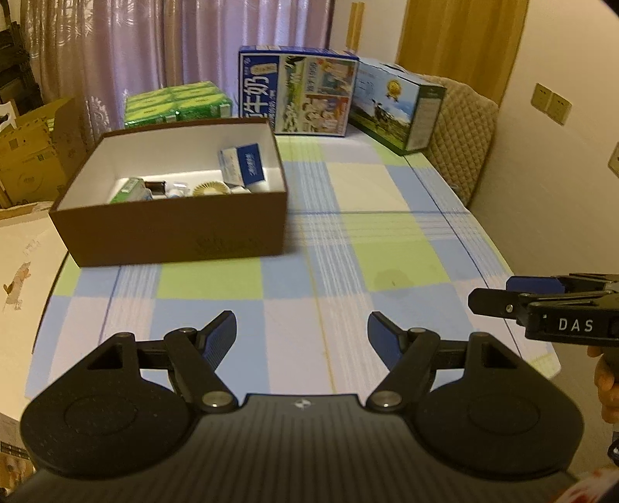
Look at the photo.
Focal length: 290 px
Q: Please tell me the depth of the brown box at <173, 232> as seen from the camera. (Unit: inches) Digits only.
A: 14.1
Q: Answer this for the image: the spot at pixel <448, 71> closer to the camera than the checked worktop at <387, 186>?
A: No
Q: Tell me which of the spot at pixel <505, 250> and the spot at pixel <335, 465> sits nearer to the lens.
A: spot at pixel <335, 465>
